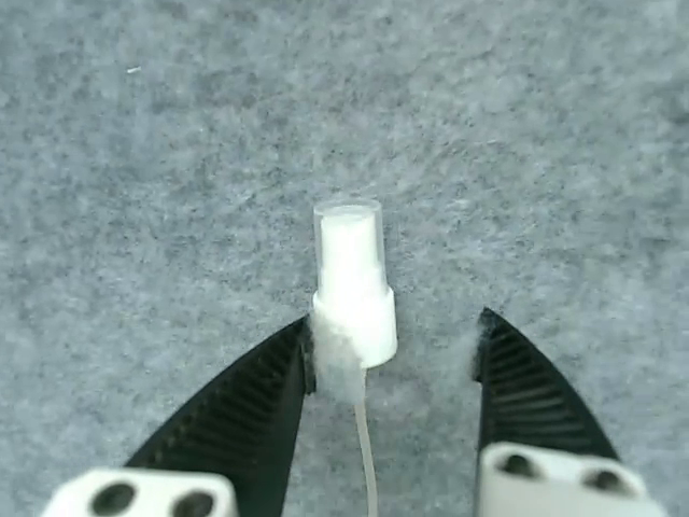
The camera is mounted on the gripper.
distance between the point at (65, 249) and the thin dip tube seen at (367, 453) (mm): 115
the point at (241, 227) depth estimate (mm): 137
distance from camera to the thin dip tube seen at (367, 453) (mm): 167
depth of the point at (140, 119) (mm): 126
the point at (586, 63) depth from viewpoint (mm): 118
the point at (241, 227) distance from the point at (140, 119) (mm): 38
